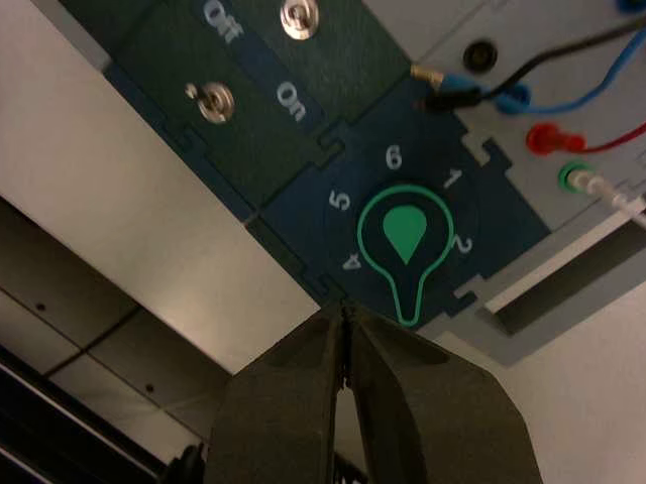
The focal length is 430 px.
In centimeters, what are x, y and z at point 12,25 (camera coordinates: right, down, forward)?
(-21.2, -14.8, 28.7)

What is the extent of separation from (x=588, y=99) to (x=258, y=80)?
14.3 cm

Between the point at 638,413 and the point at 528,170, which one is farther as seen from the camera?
the point at 638,413

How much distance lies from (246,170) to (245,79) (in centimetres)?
4.2

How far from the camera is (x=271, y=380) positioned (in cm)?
8.2

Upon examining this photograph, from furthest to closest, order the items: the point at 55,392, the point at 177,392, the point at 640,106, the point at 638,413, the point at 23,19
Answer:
1. the point at 177,392
2. the point at 55,392
3. the point at 638,413
4. the point at 23,19
5. the point at 640,106

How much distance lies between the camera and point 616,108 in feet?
0.597

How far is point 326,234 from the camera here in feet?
0.697

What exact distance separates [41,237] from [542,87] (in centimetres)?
54.4

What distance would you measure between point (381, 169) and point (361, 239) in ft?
0.118

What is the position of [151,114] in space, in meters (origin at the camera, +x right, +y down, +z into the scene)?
(-0.083, -0.062, 0.207)

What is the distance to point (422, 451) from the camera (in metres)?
0.069

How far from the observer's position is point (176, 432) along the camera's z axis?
0.461 meters

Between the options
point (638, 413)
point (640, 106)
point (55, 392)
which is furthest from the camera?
point (55, 392)

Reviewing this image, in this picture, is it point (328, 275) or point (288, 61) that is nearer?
point (288, 61)

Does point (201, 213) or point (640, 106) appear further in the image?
point (201, 213)

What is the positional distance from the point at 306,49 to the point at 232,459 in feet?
0.560

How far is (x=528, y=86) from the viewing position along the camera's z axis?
18.3 centimetres

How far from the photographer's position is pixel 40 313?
44.9 cm

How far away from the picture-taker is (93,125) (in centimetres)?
30.0

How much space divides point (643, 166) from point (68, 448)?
42.3cm

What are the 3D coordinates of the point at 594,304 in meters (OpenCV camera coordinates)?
(0.131, 0.030, 0.208)

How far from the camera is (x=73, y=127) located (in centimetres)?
30.3
